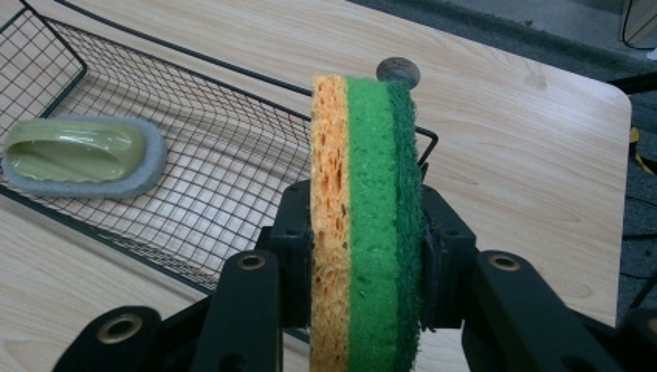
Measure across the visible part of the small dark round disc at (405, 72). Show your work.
True size ≈ 5.1 cm
Edge pixels: (378, 64), (421, 77)
Size in pixels = √((421 − 378)² + (77 − 64)²) = 45 px
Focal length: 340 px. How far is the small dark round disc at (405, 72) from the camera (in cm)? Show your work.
Depth = focal length × true size ÷ size in pixels = 340 × 5.1 ÷ 45 = 38.5 cm
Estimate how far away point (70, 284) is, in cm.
28.3
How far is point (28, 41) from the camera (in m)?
0.387
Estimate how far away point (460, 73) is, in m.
0.376
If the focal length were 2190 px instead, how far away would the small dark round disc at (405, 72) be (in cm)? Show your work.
Depth = focal length × true size ÷ size in pixels = 2190 × 5.1 ÷ 45 = 248.2 cm
